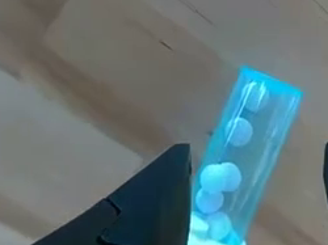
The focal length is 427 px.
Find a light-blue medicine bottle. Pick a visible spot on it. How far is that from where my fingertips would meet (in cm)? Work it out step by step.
Where the fingertips would meet: pixel (266, 159), depth ~ 10.9 cm
Light-blue medicine bottle: pixel (243, 165), depth ~ 14.5 cm
Forward = object depth - fingertip depth = 14.5 - 10.9 = 3.6 cm
Right of the fingertips ~ -0.5 cm
Down from the fingertips ~ 0.8 cm
Straight-line distance = sqrt(forward**2 + right**2 + down**2) = sqrt(3.6**2 + (-0.5)**2 + 0.8**2) = 3.7 cm
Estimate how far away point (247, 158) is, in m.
0.146
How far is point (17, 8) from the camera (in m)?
0.128
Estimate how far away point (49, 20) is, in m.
0.130
